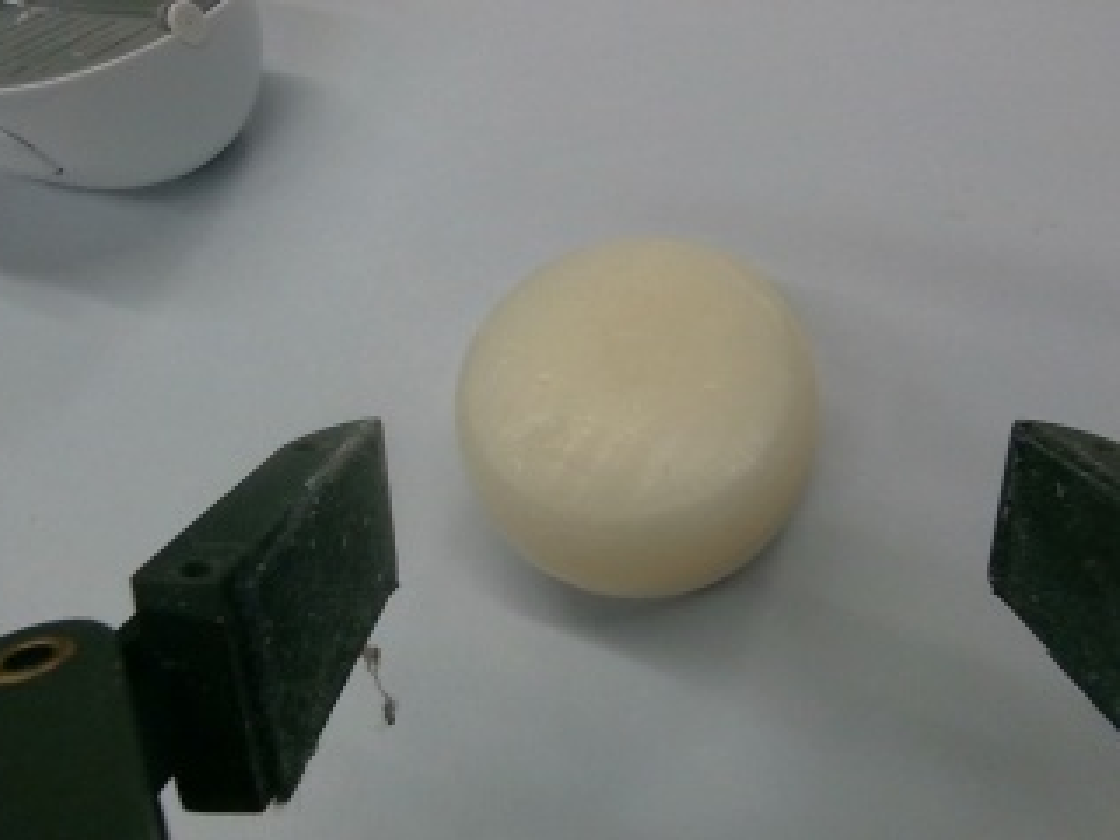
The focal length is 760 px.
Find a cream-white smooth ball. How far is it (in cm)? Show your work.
Location: (642, 390)
Endpoints: (460, 441), (817, 397)
Apparent span = sqrt((817 - 460)^2 + (441 - 397)^2) = 360 px
Actual span ≈ 6.4 cm
Depth = focal length * actual span / apparent span = 760 * 6.4 / 360 = 13.5 cm
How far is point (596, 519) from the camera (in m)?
0.125
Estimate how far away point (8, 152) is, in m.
0.189
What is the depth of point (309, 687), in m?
0.075
